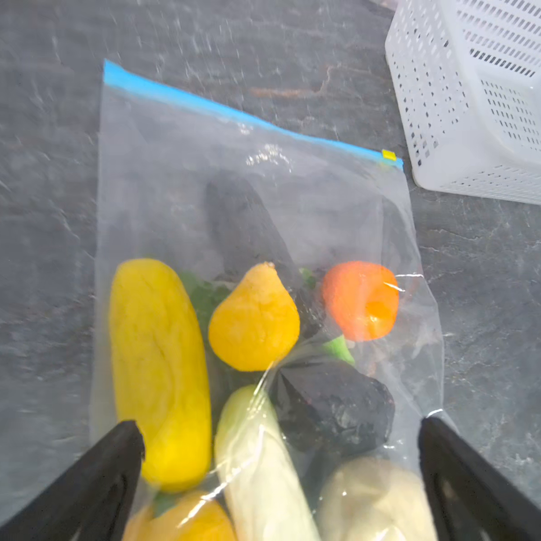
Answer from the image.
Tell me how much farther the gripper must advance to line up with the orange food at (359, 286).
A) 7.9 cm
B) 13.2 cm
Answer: B
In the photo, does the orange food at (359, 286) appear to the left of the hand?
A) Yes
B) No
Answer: B
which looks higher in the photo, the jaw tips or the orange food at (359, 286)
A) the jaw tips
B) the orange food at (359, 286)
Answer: B
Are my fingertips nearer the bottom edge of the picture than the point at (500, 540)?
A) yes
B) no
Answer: B
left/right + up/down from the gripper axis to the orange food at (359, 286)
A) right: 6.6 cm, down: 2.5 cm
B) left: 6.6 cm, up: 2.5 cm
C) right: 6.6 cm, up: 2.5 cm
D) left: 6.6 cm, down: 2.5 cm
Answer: A
